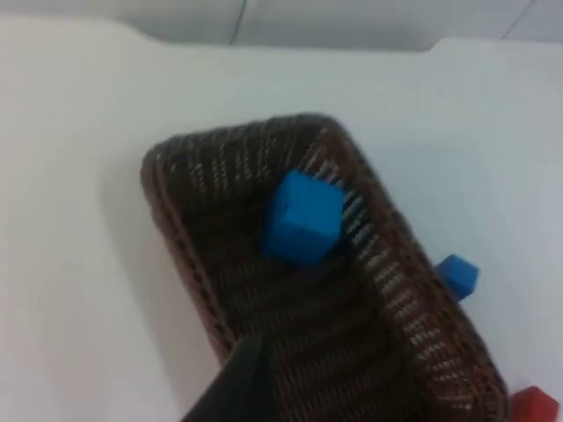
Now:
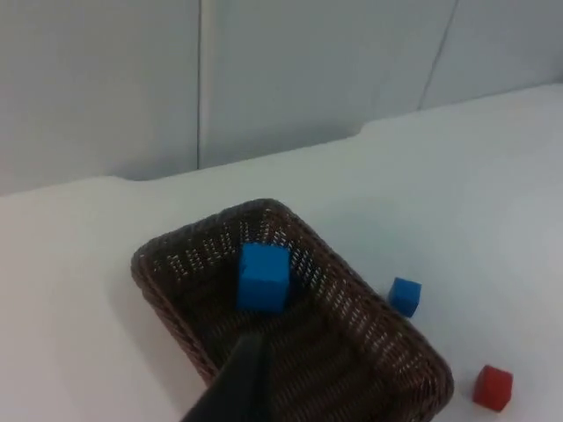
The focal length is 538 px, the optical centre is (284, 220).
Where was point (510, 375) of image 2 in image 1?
[557, 405]
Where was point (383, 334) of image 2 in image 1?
[434, 329]
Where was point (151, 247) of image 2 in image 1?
[173, 148]
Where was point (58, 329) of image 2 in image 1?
[27, 221]
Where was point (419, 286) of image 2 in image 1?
[477, 270]
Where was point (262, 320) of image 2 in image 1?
[287, 270]
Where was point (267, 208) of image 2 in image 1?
[325, 128]
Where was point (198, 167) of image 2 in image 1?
[232, 41]
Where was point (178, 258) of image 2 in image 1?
[201, 168]
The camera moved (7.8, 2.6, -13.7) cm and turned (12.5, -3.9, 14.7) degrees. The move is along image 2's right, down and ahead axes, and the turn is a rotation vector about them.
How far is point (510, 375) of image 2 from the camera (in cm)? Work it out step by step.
Same point in image 1: (557, 405)
Lens distortion: small
With the camera's turn undone = (557, 405) rotated by (-12.5, 3.9, -14.7) degrees = (694, 464)
Disparity in x = 694 − 510 = 184 px
Pixels from centre = 694 − 284 = 410 px
Depth = (focal length × move right − pixels from centre × move ahead) / disparity = (538 × 7.8 − 410 × (-13.7)) / 184 = (4196.4 − (-5617)) / 184 = 9813.4 / 184 = 53.3 cm
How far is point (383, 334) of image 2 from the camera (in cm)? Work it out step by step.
Same point in image 1: (434, 329)
Lens distortion: small
With the camera's turn undone = (434, 329) rotated by (-12.5, 3.9, -14.7) degrees = (526, 410)
Disparity in x = 526 − 383 = 143 px
Pixels from centre = 526 − 284 = 242 px
Depth = (focal length × move right − pixels from centre × move ahead) / disparity = (538 × 7.8 − 242 × (-13.7)) / 143 = (4196.4 − (-3315.4)) / 143 = 7511.8 / 143 = 52.5 cm
